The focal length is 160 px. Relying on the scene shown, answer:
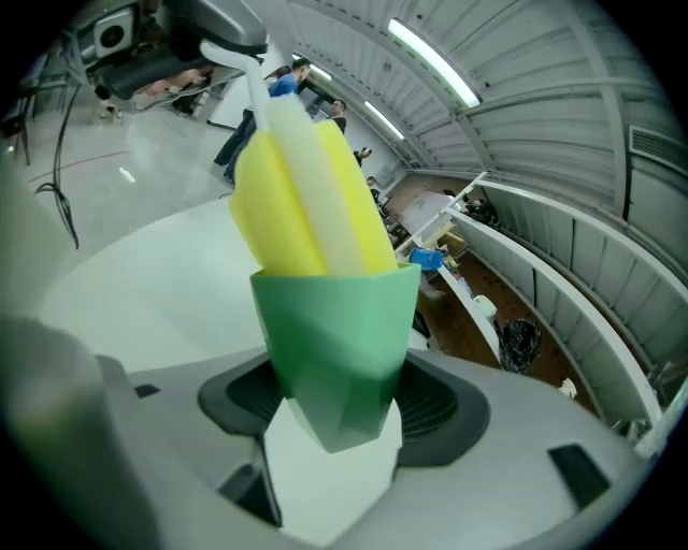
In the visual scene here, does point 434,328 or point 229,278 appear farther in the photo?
point 434,328

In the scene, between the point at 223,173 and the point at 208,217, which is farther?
the point at 223,173

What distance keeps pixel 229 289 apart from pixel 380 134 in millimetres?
5871

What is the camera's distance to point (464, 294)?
793mm

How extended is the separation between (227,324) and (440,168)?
486.0 cm

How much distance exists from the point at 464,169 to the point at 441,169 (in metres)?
0.78

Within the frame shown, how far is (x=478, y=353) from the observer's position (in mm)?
980

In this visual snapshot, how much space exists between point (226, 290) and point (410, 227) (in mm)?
2321

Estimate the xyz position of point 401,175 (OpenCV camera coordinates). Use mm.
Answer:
(2004, -3161, 4897)

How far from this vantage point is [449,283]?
0.92 metres

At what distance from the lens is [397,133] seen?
306.1 centimetres

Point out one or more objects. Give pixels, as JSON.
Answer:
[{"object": "brush", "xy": [307, 203]}, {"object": "green cup", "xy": [339, 344]}]

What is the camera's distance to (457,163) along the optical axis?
275.8 cm

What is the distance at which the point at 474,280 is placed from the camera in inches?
53.89

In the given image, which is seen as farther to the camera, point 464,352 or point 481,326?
point 464,352

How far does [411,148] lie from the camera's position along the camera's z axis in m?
3.89

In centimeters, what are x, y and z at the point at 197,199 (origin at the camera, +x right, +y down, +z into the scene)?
(-142.6, -68.4, 120.7)

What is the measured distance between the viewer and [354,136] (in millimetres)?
4252
